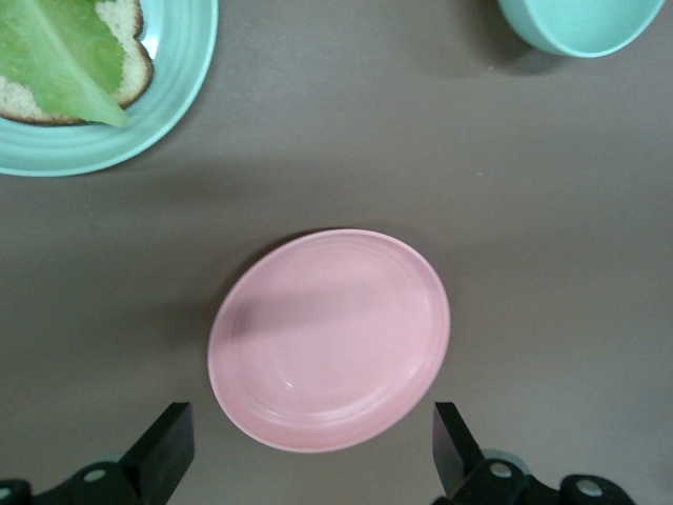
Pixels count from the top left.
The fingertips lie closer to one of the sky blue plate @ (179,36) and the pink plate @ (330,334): the pink plate.
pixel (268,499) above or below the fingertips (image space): Below.
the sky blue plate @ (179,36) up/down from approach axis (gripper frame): 7.3 inches up.
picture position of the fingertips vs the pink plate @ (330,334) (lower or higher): Lower.
